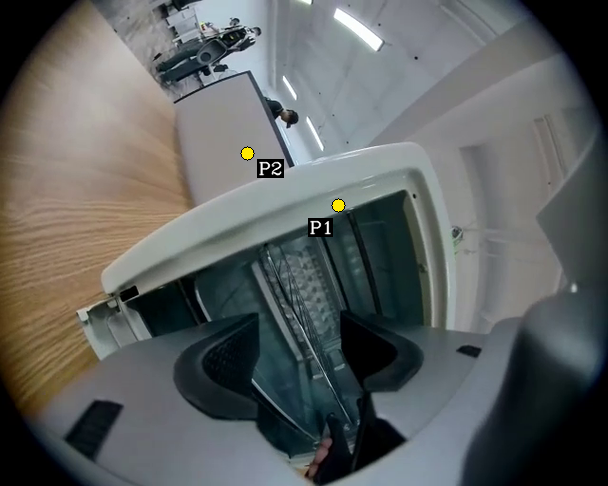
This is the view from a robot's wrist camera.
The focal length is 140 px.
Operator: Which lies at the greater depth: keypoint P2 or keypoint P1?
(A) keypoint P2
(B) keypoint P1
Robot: (A) keypoint P2
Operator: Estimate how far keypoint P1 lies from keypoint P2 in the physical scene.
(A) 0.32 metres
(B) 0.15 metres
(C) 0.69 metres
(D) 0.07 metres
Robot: (A) 0.32 metres
